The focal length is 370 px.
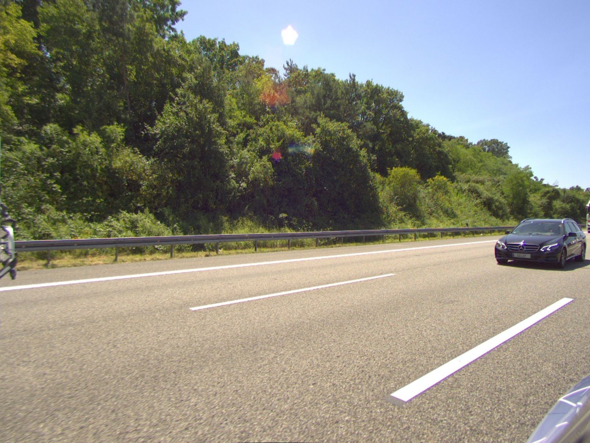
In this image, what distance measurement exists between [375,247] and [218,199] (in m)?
8.61

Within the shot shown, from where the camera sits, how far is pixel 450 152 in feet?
179

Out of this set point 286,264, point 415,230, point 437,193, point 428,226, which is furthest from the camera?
point 437,193

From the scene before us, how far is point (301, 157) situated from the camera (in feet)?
81.0

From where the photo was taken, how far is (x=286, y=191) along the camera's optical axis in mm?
23168

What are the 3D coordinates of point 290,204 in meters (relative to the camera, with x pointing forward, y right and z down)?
(23.95, -0.32, -1.05)

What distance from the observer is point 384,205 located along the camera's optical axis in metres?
31.0

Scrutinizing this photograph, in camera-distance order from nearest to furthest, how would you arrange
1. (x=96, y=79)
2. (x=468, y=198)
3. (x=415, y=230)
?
1. (x=96, y=79)
2. (x=415, y=230)
3. (x=468, y=198)

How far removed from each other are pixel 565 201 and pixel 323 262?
78.3 metres

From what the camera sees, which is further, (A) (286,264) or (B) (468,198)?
(B) (468,198)

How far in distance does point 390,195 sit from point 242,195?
17.5 m

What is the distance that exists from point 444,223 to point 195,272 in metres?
28.0

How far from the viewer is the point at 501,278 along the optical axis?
919 centimetres

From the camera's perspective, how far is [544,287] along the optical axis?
8.09 meters

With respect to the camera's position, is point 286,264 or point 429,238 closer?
point 286,264

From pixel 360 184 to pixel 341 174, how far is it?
3.27 metres

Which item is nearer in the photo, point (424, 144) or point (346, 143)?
point (346, 143)

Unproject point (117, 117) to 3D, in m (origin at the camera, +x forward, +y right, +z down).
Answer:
(2.42, -1.21, -0.67)

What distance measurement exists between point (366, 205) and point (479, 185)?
27.4m

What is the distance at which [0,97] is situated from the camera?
198 centimetres

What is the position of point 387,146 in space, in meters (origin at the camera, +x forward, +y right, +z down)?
(44.21, 10.96, -8.66)

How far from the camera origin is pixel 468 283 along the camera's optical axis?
8.35m

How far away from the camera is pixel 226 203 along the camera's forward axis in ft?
66.7
